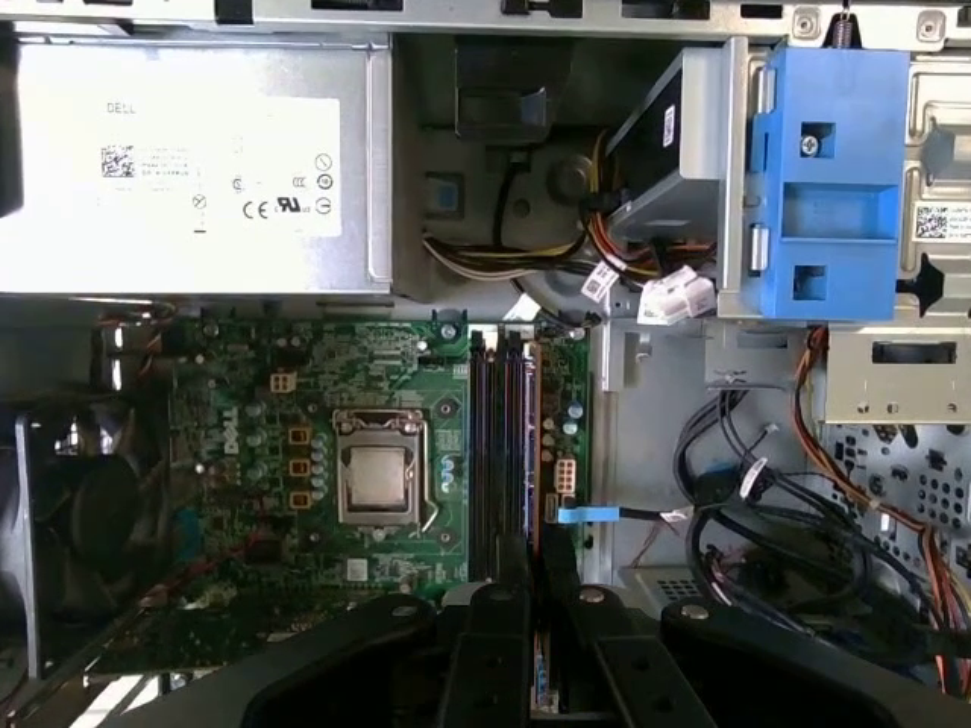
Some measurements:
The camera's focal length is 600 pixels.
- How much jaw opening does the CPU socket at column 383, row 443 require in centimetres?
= 4.9
